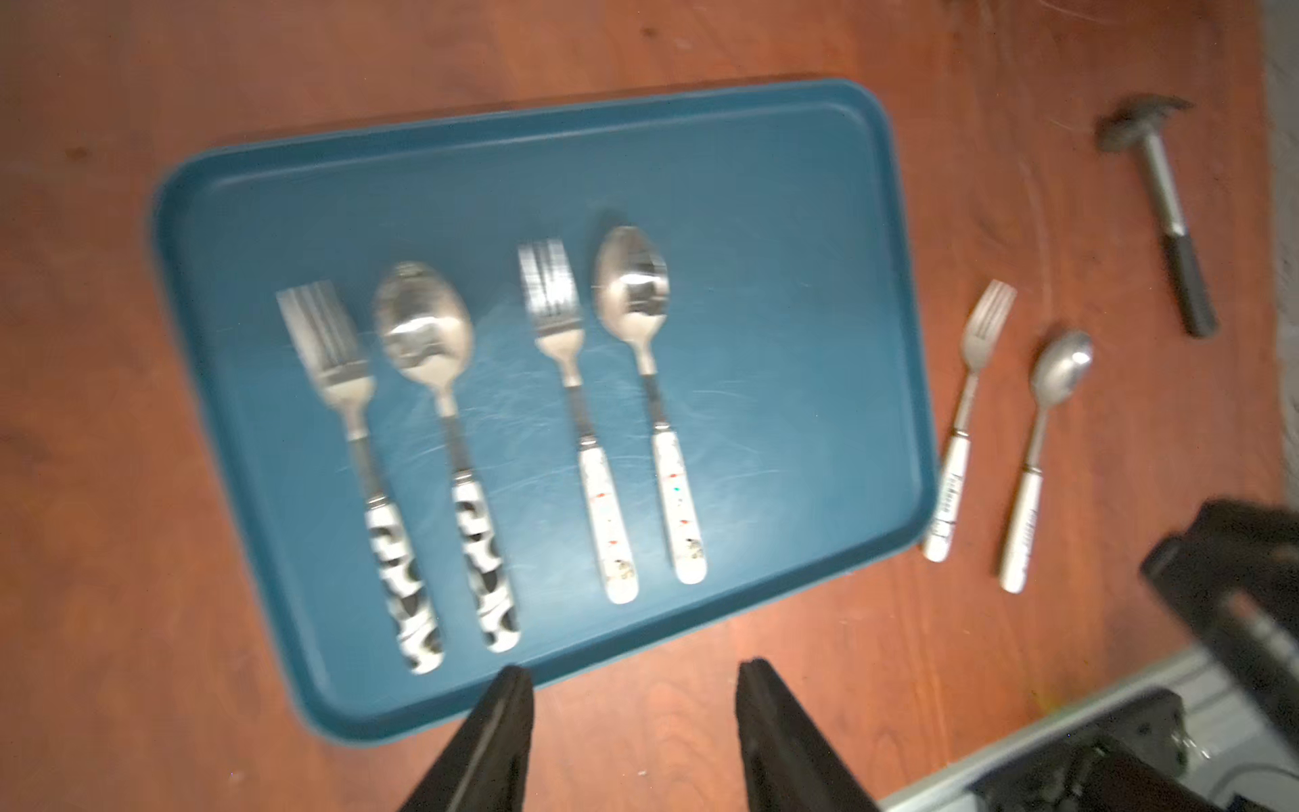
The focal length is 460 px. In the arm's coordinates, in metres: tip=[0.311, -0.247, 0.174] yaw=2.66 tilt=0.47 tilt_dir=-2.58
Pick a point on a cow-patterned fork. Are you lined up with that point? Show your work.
Cow-patterned fork: at (322, 331)
Going straight down, the gripper lands at: (570, 490)
Offset right in the image ≈ -0.114 m
Offset up in the image ≈ 0.077 m
Image right, in the arm's axes = (cos(yaw), sin(yaw)) = (cos(2.66), sin(2.66)) = (-0.886, 0.463)
Image up, in the arm's axes = (-sin(yaw), cos(yaw)) = (-0.463, -0.886)
Move = offset right * image right + offset up * image up = -0.114 * (-0.886, 0.463) + 0.077 * (-0.463, -0.886) = (0.065, -0.121) m
Target = tip + move = (0.311, -0.247) + (0.065, -0.121) = (0.376, -0.368) m
Distance to move = sqrt(0.065^2 + (-0.121)^2) = 0.137 m
Lined up (within 0.02 m)? 0.137 >= 0.02, so no
